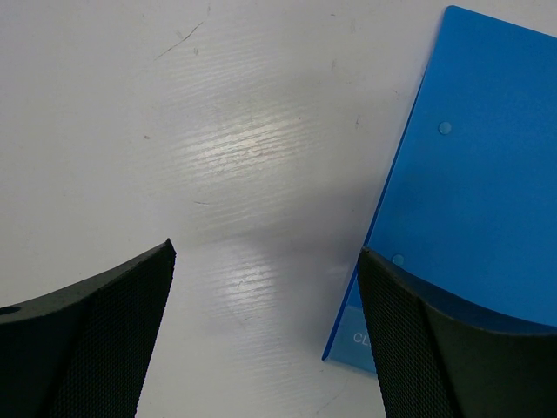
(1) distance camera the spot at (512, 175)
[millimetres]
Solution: 212 millimetres
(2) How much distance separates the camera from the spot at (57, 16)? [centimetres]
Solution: 22.4 centimetres
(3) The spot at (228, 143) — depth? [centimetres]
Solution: 22.6 centimetres
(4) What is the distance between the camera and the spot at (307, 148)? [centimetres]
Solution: 22.4 centimetres
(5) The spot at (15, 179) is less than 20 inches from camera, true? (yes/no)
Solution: Yes
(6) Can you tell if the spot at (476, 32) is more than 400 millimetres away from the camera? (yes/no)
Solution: No
